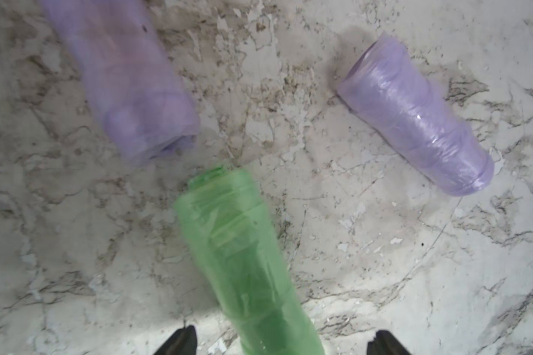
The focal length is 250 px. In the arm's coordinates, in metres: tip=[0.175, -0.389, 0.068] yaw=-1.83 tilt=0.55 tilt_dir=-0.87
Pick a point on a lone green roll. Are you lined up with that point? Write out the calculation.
Lone green roll: at (244, 280)
Spot straight below the gripper: (265, 314)
Offset right in the image ~ -0.008 m
Offset up in the image ~ 0.015 m
Image right, in the arm's axes = (cos(yaw), sin(yaw)) = (cos(-1.83), sin(-1.83)) = (-0.256, -0.967)
Image up, in the arm's axes = (-sin(yaw), cos(yaw)) = (0.967, -0.256)
Move = offset right * image right + offset up * image up = -0.008 * (-0.256, -0.967) + 0.015 * (0.967, -0.256) = (0.017, 0.004) m
New position = tip + move = (0.175, -0.389) + (0.017, 0.004) = (0.192, -0.385) m
Distance to move = sqrt(0.017**2 + 0.004**2) = 0.017 m
Lined up (within 0.02 m)? 0.017 < 0.02, so yes
